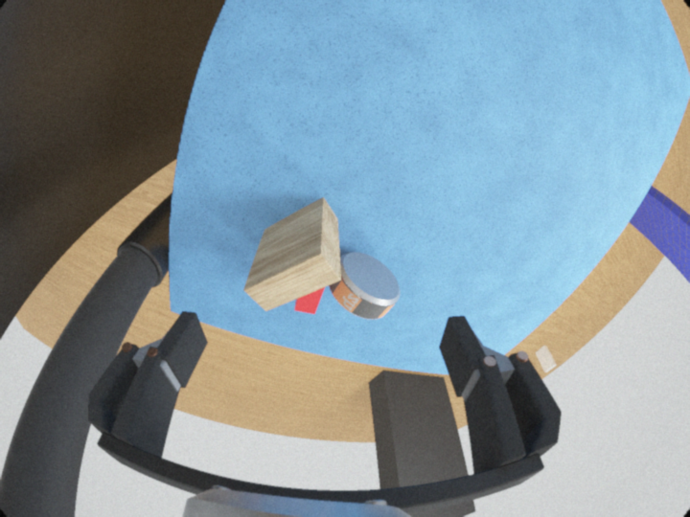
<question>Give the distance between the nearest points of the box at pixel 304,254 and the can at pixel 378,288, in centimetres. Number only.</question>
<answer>3.1</answer>
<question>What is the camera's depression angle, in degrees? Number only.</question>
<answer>52</answer>
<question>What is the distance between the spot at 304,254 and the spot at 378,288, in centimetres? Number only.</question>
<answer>10.9</answer>
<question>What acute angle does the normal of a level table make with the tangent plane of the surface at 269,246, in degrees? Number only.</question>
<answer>0</answer>
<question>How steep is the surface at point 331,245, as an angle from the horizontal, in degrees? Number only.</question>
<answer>90</answer>
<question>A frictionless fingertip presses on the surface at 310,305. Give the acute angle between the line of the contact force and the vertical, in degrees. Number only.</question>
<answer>0</answer>
